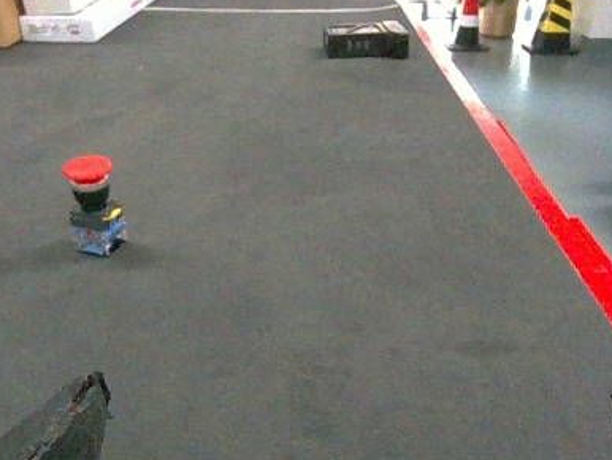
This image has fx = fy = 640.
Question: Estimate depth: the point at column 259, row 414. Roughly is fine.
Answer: 15in

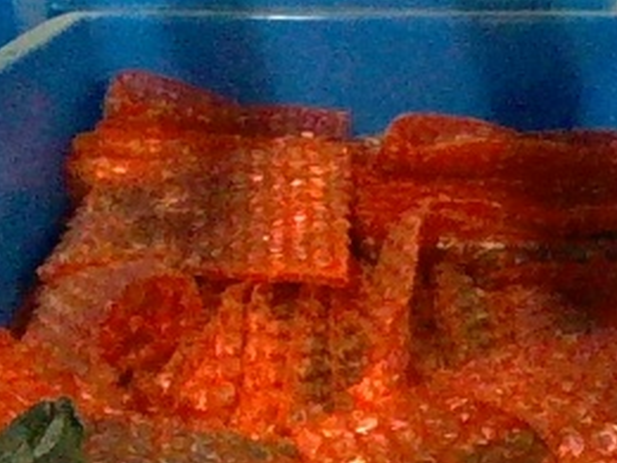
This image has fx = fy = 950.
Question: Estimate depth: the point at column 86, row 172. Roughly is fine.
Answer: 20in

